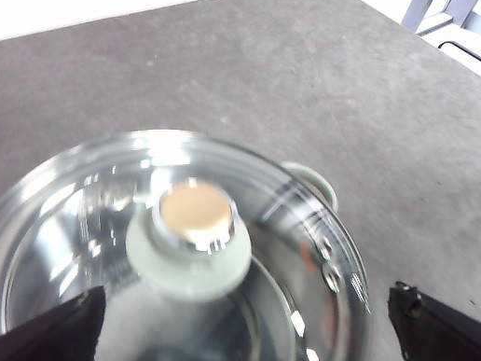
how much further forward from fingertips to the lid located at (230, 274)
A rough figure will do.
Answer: Roughly 9 cm ahead of the tips.
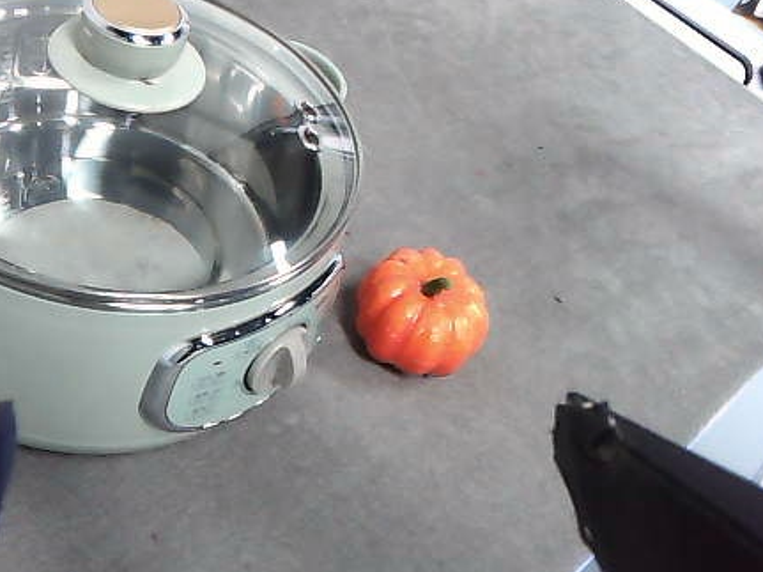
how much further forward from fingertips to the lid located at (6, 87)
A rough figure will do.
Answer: Roughly 34 cm ahead of the tips.
